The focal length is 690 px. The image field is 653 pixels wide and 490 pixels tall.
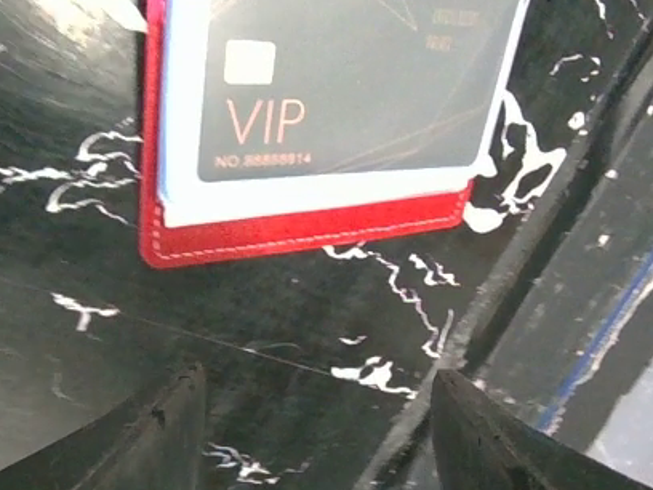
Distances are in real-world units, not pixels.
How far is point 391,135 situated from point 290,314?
0.060 m

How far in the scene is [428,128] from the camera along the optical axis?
0.184m

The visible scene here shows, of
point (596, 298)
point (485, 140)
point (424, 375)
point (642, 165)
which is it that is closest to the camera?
point (485, 140)

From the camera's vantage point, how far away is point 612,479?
0.084 meters

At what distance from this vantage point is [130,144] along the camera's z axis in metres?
0.156

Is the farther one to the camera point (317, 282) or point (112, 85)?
point (317, 282)

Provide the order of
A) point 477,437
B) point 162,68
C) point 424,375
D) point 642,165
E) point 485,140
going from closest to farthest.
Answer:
point 477,437, point 162,68, point 485,140, point 424,375, point 642,165

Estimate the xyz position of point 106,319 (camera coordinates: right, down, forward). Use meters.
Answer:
(-0.055, 0.019, 0.171)

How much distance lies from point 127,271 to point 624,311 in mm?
234

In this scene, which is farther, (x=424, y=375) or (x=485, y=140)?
(x=424, y=375)

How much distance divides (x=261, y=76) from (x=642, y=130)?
0.579ft

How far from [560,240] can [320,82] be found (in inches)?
5.76

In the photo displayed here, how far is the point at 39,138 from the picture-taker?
14.5 cm

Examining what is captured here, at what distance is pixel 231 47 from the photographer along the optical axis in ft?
0.478

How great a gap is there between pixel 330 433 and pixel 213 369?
60 mm

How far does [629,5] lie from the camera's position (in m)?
0.229

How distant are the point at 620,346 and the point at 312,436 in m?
0.171

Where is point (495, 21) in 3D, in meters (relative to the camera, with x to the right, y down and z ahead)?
(0.043, -0.057, 0.181)

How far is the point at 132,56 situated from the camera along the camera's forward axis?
149 mm

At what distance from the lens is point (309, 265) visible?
20.0 centimetres

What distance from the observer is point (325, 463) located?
0.241m

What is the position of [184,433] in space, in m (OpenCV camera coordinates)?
(-0.027, 0.035, 0.127)

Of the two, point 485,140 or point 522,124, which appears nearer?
point 485,140
